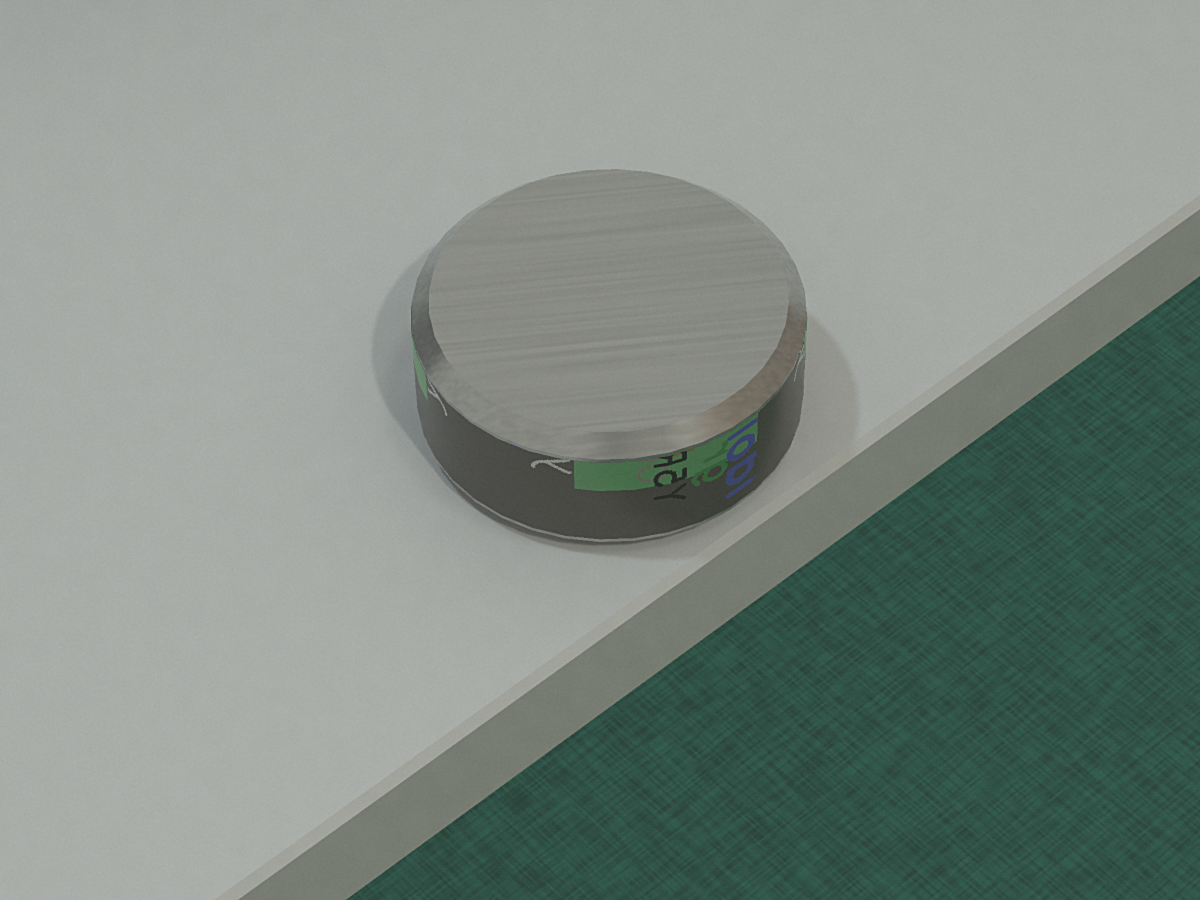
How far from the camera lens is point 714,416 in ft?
2.298

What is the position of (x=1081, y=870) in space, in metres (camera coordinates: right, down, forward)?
(0.216, 0.188, 1.513)

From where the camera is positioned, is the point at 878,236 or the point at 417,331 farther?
the point at 878,236

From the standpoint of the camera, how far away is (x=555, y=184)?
2.438 ft

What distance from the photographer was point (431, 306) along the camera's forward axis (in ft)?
2.361

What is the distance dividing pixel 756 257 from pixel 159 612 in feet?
0.487

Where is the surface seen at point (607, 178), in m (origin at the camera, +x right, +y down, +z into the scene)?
(0.002, -0.060, 0.744)

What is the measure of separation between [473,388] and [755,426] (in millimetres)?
60

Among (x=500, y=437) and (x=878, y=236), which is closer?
(x=500, y=437)

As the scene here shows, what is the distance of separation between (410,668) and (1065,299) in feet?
0.587

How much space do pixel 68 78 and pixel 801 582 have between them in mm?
848

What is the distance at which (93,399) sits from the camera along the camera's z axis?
75.0 cm

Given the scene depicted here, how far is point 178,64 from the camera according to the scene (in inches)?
32.32

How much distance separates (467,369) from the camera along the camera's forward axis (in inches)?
27.87

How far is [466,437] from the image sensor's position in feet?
2.330

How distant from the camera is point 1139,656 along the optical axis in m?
1.590
